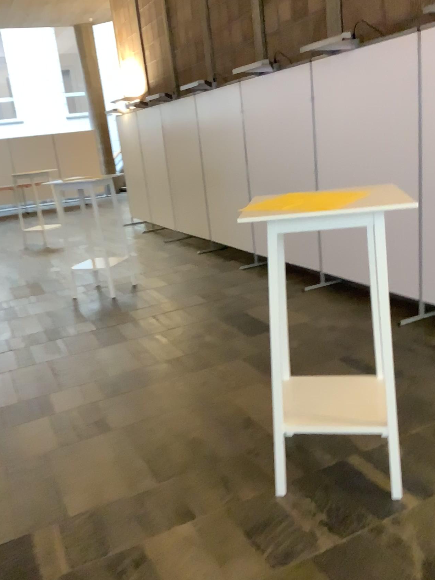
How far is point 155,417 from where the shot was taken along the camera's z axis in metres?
3.05

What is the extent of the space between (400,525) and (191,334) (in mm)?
2460

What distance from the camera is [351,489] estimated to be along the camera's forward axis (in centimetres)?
227

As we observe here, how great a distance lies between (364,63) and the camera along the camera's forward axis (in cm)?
400

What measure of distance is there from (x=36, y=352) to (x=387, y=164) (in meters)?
2.97

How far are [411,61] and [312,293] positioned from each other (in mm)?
2063

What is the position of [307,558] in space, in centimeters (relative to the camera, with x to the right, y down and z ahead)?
(32, 95, 193)

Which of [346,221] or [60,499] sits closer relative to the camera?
[346,221]

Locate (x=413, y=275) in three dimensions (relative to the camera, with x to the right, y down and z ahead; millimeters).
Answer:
(1450, -109, 4065)

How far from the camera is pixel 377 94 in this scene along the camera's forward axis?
3.93 metres

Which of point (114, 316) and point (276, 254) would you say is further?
point (114, 316)

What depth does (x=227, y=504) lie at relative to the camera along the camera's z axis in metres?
2.26

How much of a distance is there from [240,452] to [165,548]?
665 millimetres

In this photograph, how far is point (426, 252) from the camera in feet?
12.7

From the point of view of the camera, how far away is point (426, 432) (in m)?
2.59

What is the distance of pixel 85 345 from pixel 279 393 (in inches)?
95.8

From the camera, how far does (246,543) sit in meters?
2.04

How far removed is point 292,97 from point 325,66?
21.1 inches

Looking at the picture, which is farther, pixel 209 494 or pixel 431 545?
pixel 209 494

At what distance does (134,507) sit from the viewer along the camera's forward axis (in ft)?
7.57

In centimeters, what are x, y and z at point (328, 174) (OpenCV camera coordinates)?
(93, -96, 462)

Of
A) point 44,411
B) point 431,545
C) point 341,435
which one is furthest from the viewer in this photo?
point 44,411

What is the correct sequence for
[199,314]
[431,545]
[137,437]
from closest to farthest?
[431,545] → [137,437] → [199,314]
